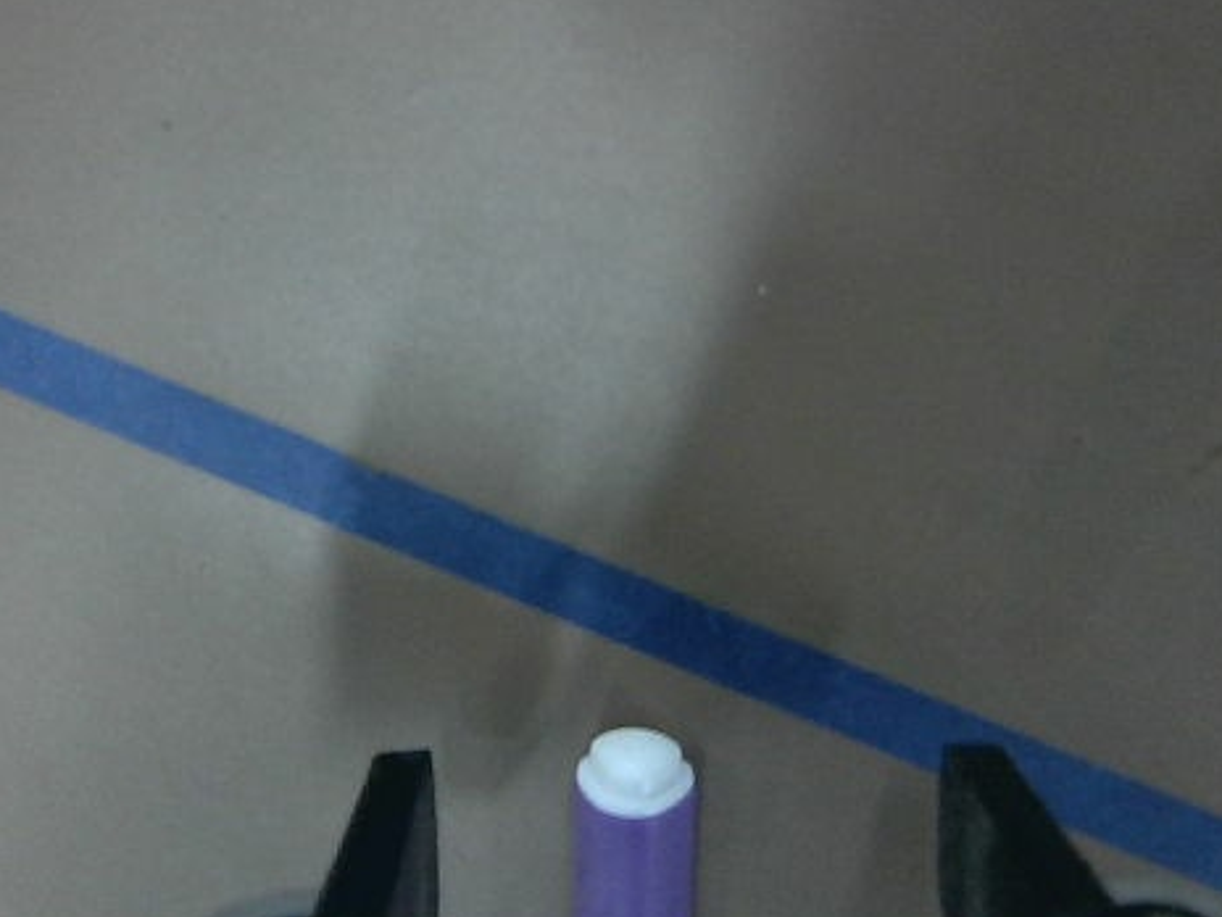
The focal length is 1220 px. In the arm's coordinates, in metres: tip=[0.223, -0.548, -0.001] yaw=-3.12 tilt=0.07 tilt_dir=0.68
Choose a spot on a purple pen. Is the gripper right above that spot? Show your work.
Purple pen: pixel (638, 799)
Going straight down, the gripper lands at: (684, 806)
Gap right in the picture ≈ -0.006 m
Gap up in the picture ≈ 0.003 m
Picture right, in the arm's axes = (cos(yaw), sin(yaw)) = (cos(-3.12), sin(-3.12)) = (-1.000, -0.022)
Picture up, in the arm's axes = (-sin(yaw), cos(yaw)) = (0.022, -1.000)
Move = gap right × picture right + gap up × picture up = -0.006 × (-1.000, -0.022) + 0.003 × (0.022, -1.000) = (0.006, -0.003) m
Target = tip + move = (0.223, -0.548) + (0.006, -0.003) = (0.229, -0.551) m
Distance to move = √(0.006² + (-0.003)²) = 0.007 m
Lined up (within 0.02 m)? 0.007 < 0.02, so yes
